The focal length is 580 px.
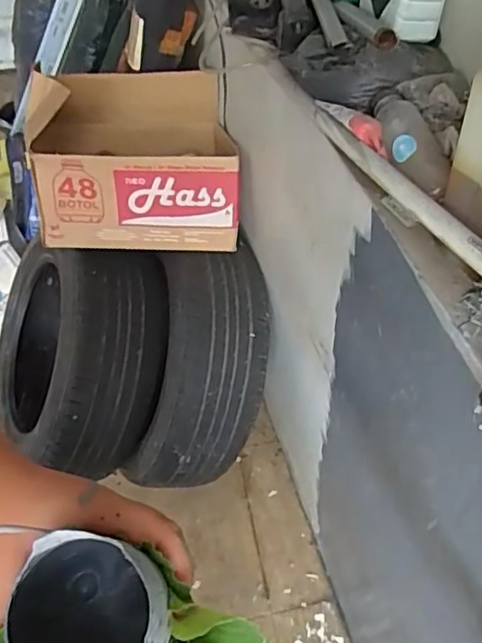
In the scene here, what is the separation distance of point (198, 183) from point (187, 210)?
5.5 centimetres

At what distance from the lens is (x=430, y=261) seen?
55.1cm

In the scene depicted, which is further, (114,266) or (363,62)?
(114,266)

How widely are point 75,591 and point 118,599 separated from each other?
0.026 meters

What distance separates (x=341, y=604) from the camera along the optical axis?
1.217 metres

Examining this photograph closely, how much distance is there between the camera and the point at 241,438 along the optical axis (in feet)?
3.732

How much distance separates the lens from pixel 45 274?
142.2 cm

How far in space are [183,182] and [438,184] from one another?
1.931 ft

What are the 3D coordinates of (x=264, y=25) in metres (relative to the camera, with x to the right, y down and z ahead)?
(0.034, -0.403, 0.791)

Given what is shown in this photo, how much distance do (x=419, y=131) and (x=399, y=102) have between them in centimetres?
3.7

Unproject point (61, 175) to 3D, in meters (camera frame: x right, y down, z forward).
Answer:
(-0.300, -0.249, 1.014)

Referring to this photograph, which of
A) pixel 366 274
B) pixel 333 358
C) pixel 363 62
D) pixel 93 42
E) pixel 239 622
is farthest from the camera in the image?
pixel 93 42

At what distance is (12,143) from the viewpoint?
59.35 inches

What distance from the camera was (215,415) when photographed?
1063 mm

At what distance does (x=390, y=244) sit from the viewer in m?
0.582

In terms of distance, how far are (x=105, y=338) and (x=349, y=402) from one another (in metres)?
0.494

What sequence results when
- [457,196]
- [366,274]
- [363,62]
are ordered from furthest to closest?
[366,274] > [363,62] > [457,196]

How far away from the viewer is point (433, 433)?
592 millimetres

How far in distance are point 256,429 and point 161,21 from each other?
0.942m

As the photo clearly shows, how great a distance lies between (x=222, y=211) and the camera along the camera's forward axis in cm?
108.1

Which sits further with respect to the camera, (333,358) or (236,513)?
(236,513)

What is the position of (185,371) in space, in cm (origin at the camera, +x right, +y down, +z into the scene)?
(-9.6, 8.8, 104.9)

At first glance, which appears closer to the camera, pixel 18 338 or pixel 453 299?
pixel 453 299
